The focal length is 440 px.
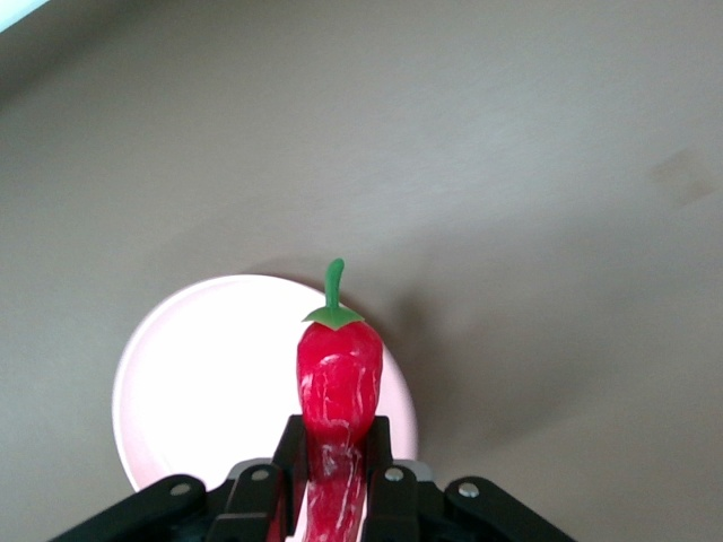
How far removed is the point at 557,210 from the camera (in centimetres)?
25.8

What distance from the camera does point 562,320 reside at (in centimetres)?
26.4

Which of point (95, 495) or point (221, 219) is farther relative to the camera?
point (95, 495)

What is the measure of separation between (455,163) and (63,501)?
0.383 metres

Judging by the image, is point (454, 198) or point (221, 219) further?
point (221, 219)

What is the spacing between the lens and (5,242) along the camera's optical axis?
0.320m

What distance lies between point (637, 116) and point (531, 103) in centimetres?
5.9

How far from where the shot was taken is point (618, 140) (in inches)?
9.82

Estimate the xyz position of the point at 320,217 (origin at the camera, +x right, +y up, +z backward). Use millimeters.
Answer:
(-29, 38, -281)

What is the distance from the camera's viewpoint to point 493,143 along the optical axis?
0.260m

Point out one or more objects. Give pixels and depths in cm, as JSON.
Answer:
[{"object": "chili", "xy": [338, 366], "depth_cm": 14.5}]

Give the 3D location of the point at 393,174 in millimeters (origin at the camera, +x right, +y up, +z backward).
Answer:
(18, 63, -271)

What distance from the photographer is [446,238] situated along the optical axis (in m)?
0.270

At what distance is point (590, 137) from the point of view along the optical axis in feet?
0.825

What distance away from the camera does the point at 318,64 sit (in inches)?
10.69

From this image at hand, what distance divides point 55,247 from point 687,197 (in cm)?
41.3

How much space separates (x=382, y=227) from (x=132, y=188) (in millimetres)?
175
